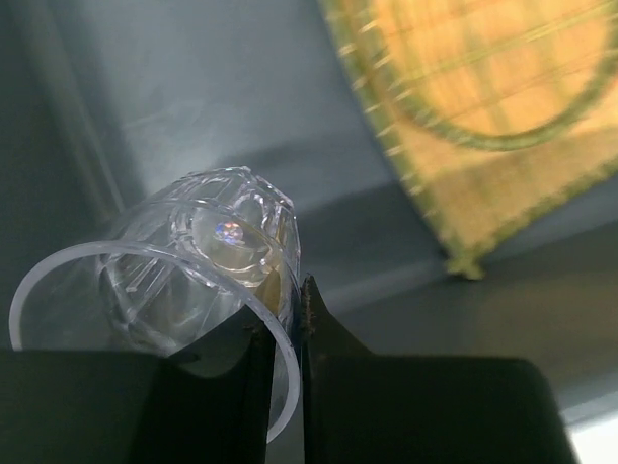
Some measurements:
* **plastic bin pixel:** <184, 91>
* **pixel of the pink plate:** no pink plate in view
